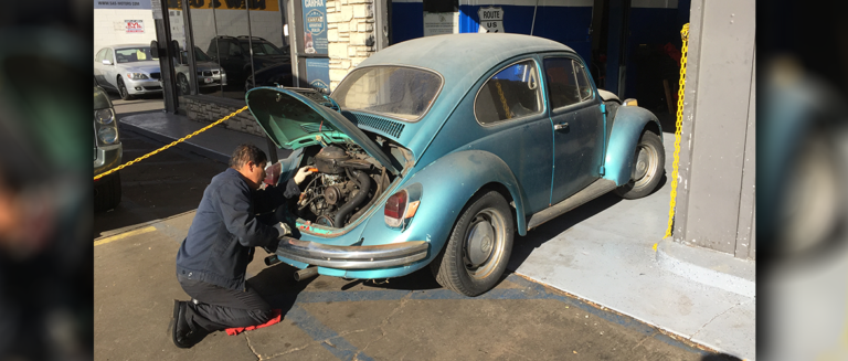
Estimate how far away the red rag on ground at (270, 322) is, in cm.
383.2
